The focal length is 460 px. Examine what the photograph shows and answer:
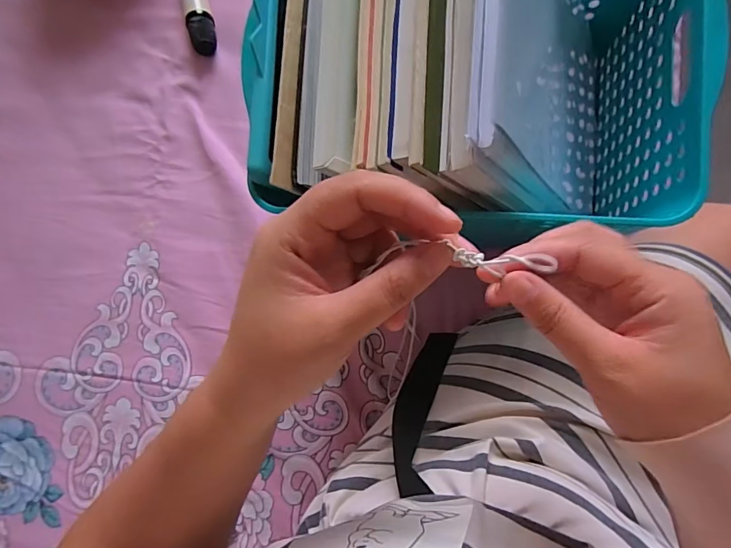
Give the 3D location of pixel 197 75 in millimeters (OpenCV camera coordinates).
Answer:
(-229, -268, 639)

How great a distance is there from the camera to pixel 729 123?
40.66 inches

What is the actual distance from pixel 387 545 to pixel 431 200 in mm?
173

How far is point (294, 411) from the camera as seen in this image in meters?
0.55

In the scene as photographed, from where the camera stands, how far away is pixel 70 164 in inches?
25.76

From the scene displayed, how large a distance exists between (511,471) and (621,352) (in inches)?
7.15

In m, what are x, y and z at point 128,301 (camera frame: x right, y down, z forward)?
(-0.314, 0.038, 0.608)

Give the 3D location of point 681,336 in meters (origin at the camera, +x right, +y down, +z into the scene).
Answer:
(0.127, 0.026, 0.181)

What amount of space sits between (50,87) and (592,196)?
0.75 m

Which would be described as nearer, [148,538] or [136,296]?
[148,538]

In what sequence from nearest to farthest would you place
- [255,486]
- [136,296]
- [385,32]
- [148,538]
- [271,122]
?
[148,538]
[385,32]
[271,122]
[255,486]
[136,296]

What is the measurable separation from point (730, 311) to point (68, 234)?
0.77 m

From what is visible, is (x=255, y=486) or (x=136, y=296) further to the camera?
(x=136, y=296)

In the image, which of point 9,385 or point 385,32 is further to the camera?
point 9,385

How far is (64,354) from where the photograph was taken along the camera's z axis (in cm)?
61.5

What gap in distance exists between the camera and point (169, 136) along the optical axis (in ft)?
2.07

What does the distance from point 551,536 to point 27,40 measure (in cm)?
91.6

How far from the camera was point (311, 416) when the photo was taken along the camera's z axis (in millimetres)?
546

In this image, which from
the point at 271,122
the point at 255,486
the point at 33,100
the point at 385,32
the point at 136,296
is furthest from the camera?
the point at 33,100

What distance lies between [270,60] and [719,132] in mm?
1114

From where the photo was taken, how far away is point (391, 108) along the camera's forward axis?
1.012ft

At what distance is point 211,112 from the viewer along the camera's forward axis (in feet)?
2.06

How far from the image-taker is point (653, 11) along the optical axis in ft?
1.33
